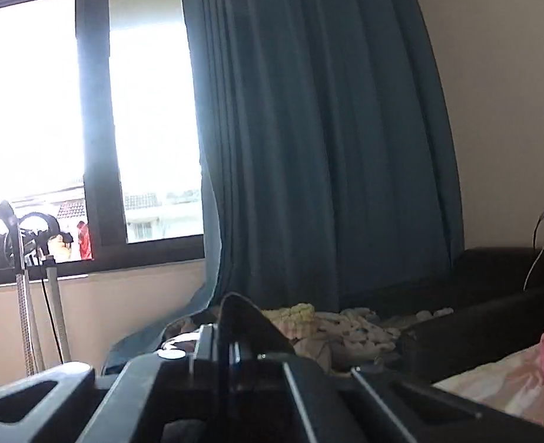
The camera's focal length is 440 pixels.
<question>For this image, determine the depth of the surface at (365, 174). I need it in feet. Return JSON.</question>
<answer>{"answer_ft": 6.0}</answer>
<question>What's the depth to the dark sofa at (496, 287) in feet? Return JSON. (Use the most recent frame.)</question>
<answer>{"answer_ft": 5.1}</answer>
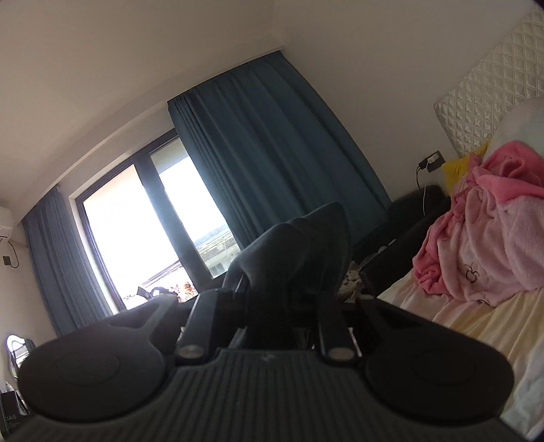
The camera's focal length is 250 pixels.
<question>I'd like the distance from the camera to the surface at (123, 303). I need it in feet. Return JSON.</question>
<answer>{"answer_ft": 6.3}</answer>
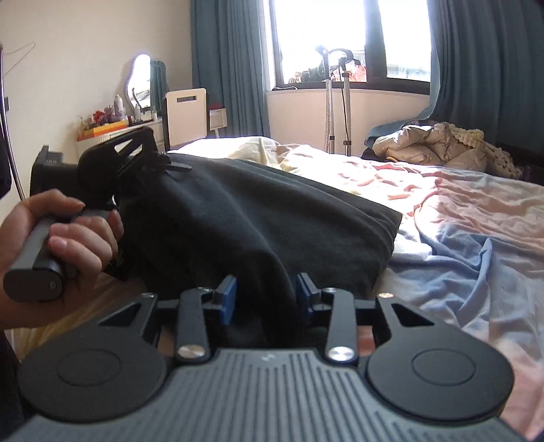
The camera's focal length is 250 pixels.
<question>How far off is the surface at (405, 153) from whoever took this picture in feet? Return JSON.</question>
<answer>{"answer_ft": 3.6}</answer>
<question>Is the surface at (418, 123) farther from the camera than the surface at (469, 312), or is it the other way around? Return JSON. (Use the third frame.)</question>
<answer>{"answer": "surface at (418, 123)"}</answer>
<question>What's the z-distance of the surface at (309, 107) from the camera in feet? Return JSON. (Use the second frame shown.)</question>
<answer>{"answer_ft": 6.5}</answer>
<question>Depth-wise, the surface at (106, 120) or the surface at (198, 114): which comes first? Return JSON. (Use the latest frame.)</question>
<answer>{"answer": "surface at (106, 120)"}</answer>
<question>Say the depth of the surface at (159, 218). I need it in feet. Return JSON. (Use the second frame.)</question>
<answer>{"answer_ft": 6.5}</answer>
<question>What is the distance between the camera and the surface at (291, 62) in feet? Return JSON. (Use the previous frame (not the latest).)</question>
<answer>{"answer_ft": 6.6}</answer>
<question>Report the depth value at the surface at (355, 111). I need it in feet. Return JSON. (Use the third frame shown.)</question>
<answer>{"answer_ft": 5.3}</answer>
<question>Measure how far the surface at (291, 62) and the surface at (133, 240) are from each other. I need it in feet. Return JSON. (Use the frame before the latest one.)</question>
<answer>{"answer_ft": 7.0}</answer>
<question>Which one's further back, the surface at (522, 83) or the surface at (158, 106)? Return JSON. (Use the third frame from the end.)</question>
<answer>{"answer": "surface at (158, 106)"}</answer>
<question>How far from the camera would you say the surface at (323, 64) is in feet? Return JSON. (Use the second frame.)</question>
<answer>{"answer_ft": 5.3}</answer>
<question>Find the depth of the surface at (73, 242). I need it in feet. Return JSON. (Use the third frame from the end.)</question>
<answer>{"answer_ft": 5.7}</answer>
